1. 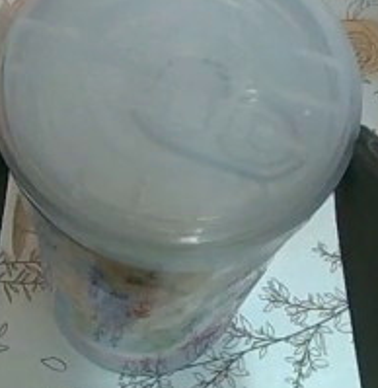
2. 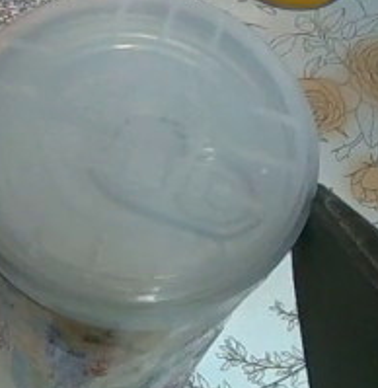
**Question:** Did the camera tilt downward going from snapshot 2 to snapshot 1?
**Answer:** Yes.

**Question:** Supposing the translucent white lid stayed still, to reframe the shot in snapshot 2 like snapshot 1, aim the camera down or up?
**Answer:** Down.

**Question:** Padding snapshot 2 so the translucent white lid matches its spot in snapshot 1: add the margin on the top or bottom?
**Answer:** Bottom.

